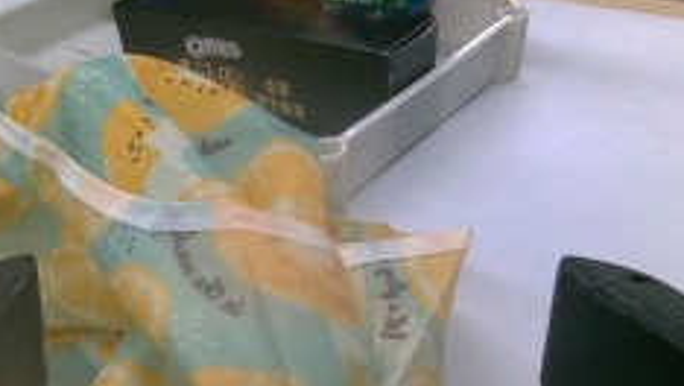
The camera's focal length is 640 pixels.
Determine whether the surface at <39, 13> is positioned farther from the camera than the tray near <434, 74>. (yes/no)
Yes
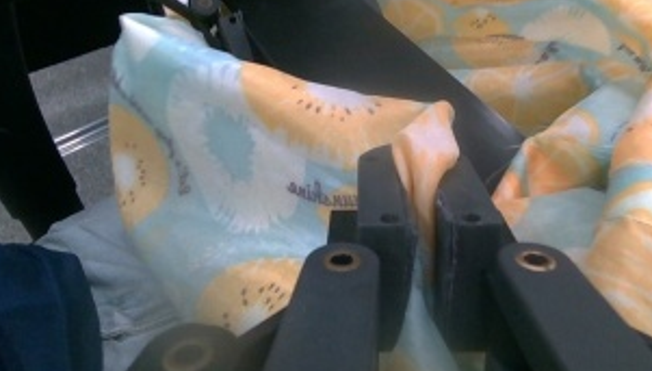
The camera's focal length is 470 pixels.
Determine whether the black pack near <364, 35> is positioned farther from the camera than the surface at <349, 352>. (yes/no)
Yes
